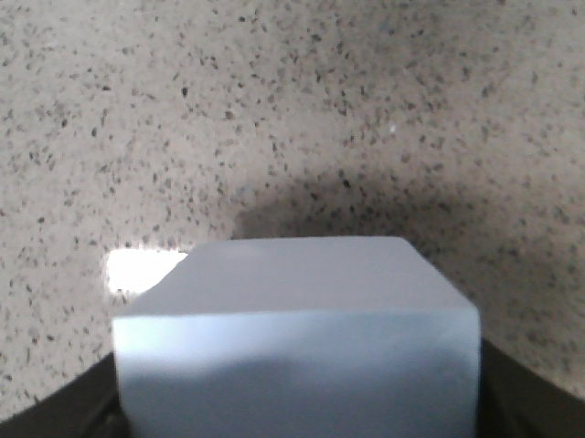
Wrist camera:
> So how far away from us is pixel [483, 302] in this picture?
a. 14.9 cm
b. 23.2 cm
a
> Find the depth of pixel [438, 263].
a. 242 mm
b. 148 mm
b
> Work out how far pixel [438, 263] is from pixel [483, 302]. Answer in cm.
2.0 cm
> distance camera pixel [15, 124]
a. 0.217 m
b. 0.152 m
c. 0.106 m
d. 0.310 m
b
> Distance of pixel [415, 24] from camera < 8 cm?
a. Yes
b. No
b
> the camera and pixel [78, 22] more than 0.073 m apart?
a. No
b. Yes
b
